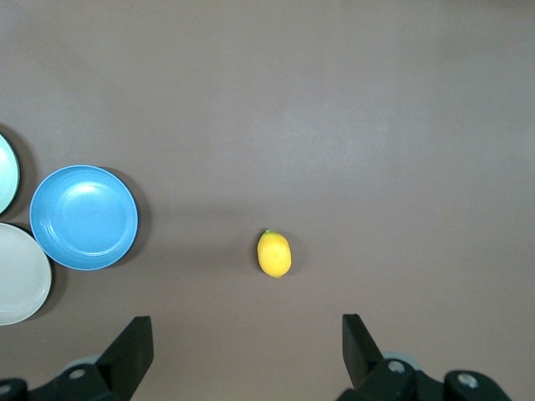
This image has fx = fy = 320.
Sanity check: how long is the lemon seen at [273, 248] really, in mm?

85 mm

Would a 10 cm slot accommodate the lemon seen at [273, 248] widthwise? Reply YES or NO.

YES

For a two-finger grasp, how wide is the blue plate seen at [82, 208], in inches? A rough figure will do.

8 in

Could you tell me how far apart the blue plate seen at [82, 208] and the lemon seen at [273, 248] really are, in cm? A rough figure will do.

37 cm

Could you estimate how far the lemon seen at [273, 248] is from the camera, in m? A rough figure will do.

0.57 m

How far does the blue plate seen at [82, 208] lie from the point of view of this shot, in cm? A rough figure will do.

61 cm

